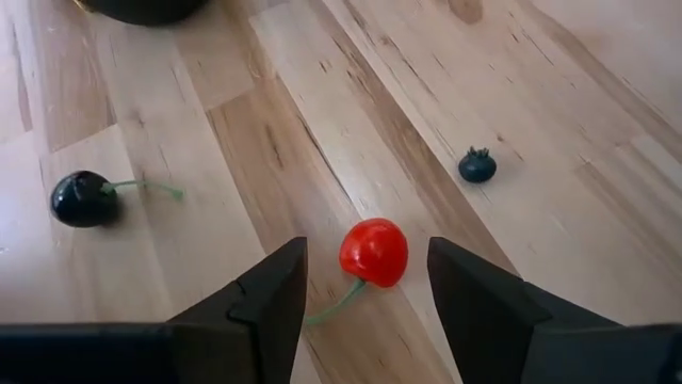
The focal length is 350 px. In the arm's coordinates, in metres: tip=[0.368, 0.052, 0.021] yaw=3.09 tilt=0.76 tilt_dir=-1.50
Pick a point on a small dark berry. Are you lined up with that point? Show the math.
Small dark berry: pixel (478, 164)
Spot straight below the gripper: (377, 266)
Gap right in the image ≈ 0.044 m
Gap up in the image ≈ 0.042 m
Image right, in the arm's axes = (cos(yaw), sin(yaw)) = (cos(3.09), sin(3.09)) = (-0.999, 0.052)
Image up, in the arm's axes = (-sin(yaw), cos(yaw)) = (-0.052, -0.999)
Move = gap right × image right + gap up × image up = 0.044 × (-0.999, 0.052) + 0.042 × (-0.052, -0.999) = (-0.046, -0.040) m
Target = tip + move = (0.368, 0.052) + (-0.046, -0.040) = (0.322, 0.012) m
Distance to move = √((-0.046)² + (-0.040)²) = 0.061 m
Lined up (within 0.02 m)? 0.061 ≥ 0.02, so no
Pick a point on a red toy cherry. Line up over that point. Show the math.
Red toy cherry: pixel (373, 253)
Spot straight below the gripper: (377, 266)
Gap right in the image ≈ -0.001 m
Gap up in the image ≈ 0.004 m
Image right, in the arm's axes = (cos(yaw), sin(yaw)) = (cos(3.09), sin(3.09)) = (-0.999, 0.052)
Image up, in the arm's axes = (-sin(yaw), cos(yaw)) = (-0.052, -0.999)
Move = gap right × image right + gap up × image up = -0.001 × (-0.999, 0.052) + 0.004 × (-0.052, -0.999) = (0.001, -0.004) m
Target = tip + move = (0.368, 0.052) + (0.001, -0.004) = (0.369, 0.048) m
Distance to move = √(0.001² + (-0.004)²) = 0.004 m
Already lined up (within 0.02 m)? 0.004 < 0.02, so yes
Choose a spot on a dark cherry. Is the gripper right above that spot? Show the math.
Dark cherry: pixel (84, 200)
Spot straight below the gripper: (377, 266)
Gap right in the image ≈ -0.126 m
Gap up in the image ≈ 0.031 m
Image right, in the arm's axes = (cos(yaw), sin(yaw)) = (cos(3.09), sin(3.09)) = (-0.999, 0.052)
Image up, in the arm's axes = (-sin(yaw), cos(yaw)) = (-0.052, -0.999)
Move = gap right × image right + gap up × image up = -0.126 × (-0.999, 0.052) + 0.031 × (-0.052, -0.999) = (0.124, -0.038) m
Target = tip + move = (0.368, 0.052) + (0.124, -0.038) = (0.492, 0.014) m
Distance to move = √(0.124² + (-0.038)²) = 0.130 m
Lined up (within 0.02 m)? 0.130 ≥ 0.02, so no
